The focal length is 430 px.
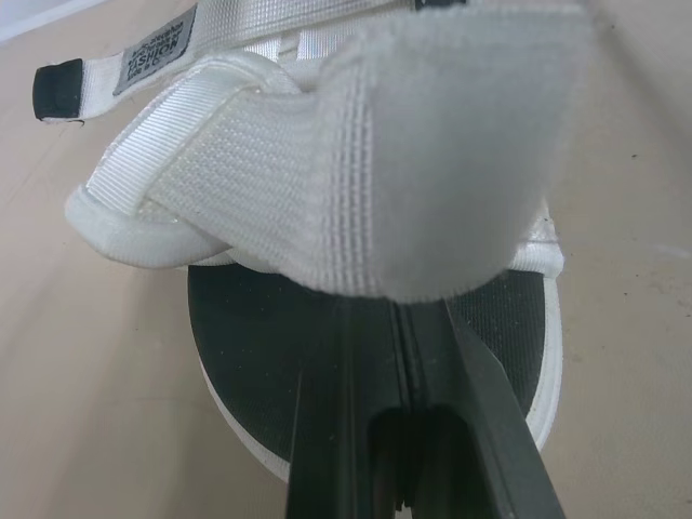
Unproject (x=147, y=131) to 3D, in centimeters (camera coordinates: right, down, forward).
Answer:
(-4.0, -2.6, 8.4)

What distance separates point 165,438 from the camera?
0.129m

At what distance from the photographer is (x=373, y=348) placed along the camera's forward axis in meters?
0.062

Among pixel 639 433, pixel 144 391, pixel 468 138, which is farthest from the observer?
pixel 144 391

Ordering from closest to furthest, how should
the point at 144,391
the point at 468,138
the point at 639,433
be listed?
1. the point at 468,138
2. the point at 639,433
3. the point at 144,391

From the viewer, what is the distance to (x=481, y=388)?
60 mm

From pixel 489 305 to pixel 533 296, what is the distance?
0.011m

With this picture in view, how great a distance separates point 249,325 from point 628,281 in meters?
0.110

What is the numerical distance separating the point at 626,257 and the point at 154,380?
0.156 m

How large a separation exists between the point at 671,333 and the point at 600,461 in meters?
0.041

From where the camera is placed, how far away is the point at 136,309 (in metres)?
0.161

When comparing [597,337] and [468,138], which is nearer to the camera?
[468,138]

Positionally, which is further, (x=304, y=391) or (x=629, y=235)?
(x=629, y=235)

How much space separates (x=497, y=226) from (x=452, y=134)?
1.6 centimetres

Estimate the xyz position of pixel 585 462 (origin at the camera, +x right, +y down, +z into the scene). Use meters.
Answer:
(0.058, 0.049, 0.102)

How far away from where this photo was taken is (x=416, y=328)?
0.210 ft

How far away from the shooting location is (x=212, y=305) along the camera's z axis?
116 millimetres

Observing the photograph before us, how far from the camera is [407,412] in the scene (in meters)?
0.058

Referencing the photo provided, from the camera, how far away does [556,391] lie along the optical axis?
0.334 feet

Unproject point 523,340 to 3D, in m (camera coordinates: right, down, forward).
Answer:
(0.041, 0.018, 0.098)

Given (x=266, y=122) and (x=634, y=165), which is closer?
(x=266, y=122)

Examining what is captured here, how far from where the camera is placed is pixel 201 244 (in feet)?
0.272
